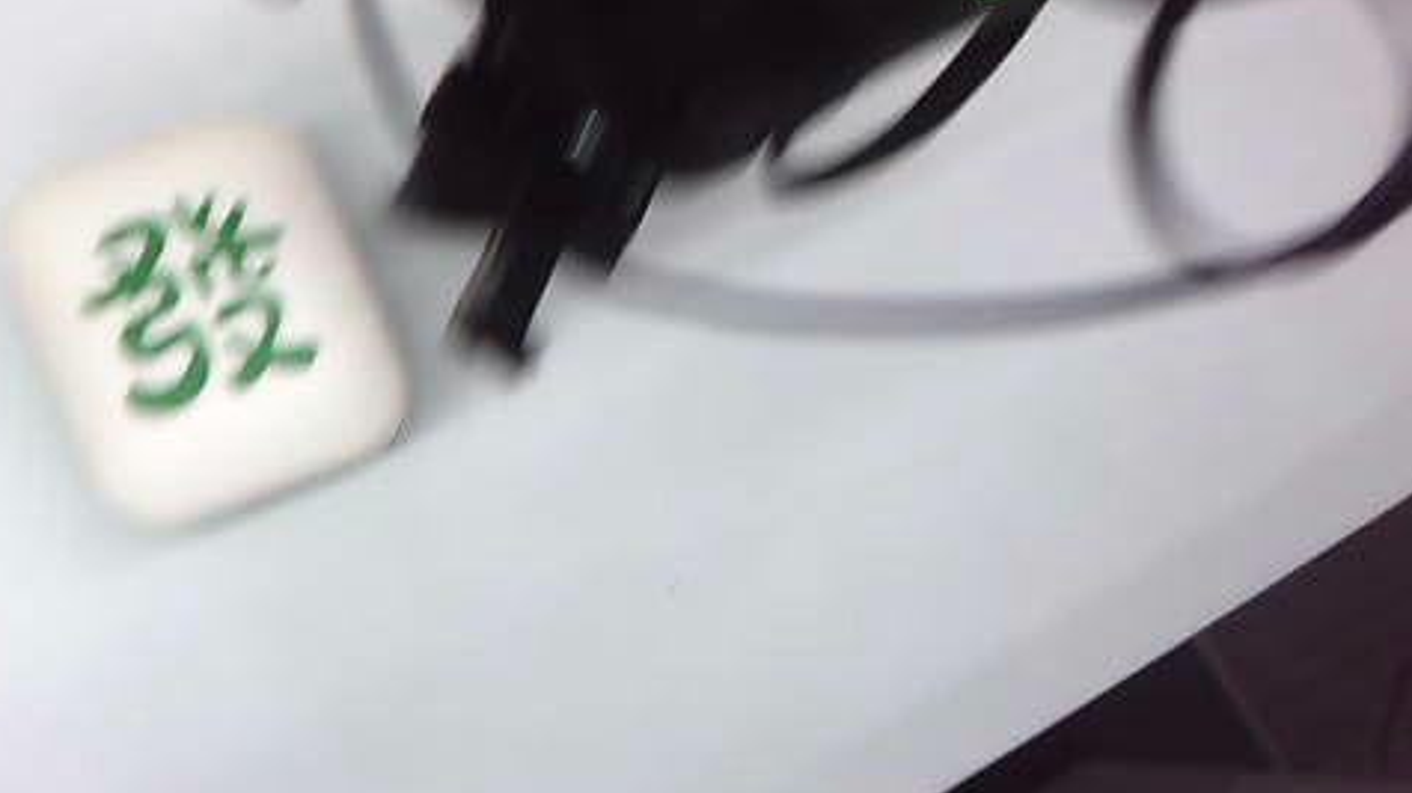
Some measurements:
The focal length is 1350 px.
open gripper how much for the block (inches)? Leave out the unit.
3.3
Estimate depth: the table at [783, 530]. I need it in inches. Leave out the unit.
16.2
